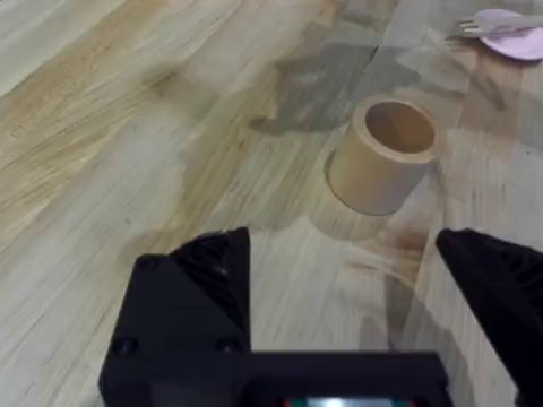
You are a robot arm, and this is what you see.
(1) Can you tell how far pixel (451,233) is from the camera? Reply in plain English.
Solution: The depth is 19.5 cm.
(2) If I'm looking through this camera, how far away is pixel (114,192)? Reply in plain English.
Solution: 26.8 cm or so.
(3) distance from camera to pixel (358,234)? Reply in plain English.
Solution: Close to 27.9 cm.
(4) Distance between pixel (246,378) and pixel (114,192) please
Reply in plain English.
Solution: 21.8 cm
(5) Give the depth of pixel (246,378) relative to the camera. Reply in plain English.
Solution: It's roughly 7.8 cm from the lens.
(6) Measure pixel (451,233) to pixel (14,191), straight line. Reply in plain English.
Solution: Estimated: 25.7 cm.
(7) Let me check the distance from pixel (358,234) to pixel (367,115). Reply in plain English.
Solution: Estimated: 7.8 cm.
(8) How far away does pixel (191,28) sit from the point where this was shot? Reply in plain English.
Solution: Depth: 37.6 cm.
